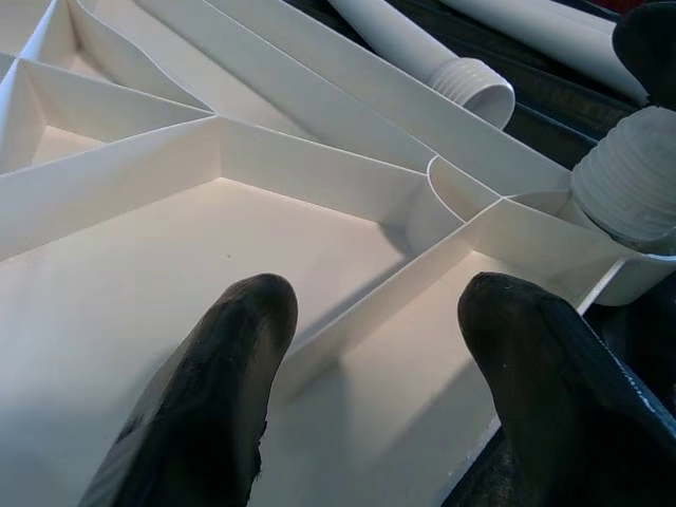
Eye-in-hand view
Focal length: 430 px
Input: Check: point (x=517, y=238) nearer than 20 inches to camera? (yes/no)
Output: yes
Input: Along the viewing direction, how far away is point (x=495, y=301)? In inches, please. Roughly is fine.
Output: The distance between the lens and point (x=495, y=301) is 3 inches.
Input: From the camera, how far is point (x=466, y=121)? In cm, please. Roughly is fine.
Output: The depth of point (x=466, y=121) is 23 centimeters.
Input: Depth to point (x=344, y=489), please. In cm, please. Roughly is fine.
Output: Point (x=344, y=489) appears at a camera distance of 11 centimeters.
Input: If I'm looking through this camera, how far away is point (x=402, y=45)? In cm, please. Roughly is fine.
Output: Seen from the camera, point (x=402, y=45) lies at a depth of 31 centimeters.
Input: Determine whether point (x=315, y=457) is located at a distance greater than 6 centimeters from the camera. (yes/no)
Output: yes
